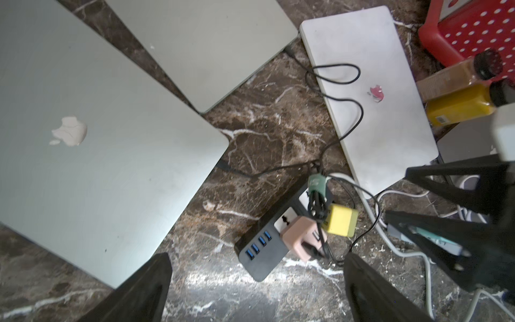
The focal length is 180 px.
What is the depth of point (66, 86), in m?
0.210
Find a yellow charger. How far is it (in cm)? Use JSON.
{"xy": [338, 224], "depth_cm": 27.0}
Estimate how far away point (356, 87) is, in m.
0.319
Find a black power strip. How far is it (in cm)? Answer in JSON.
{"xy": [260, 247], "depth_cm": 23.4}
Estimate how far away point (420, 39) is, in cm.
38.0
